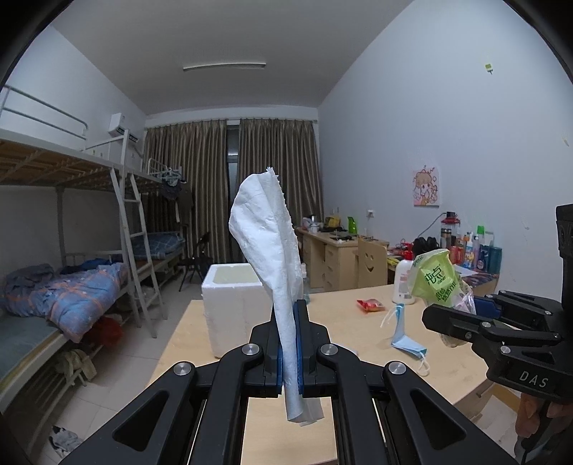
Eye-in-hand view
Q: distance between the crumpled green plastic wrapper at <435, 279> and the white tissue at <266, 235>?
Somewhere around 12.8 cm.

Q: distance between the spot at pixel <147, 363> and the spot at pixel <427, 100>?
Somewhere around 289.8 cm.

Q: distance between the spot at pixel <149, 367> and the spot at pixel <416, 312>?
Somewhere around 162.1 cm.

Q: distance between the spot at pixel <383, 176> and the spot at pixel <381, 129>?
Somewhere around 51.2 cm.

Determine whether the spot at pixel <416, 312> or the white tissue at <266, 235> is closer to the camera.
Looks like the white tissue at <266, 235>.

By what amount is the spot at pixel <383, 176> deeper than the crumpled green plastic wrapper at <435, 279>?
Close to 185.5 cm.

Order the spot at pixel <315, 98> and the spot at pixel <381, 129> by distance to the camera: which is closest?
The spot at pixel <381, 129>, I think.

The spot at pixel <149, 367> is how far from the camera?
Looks like 116.2 cm.

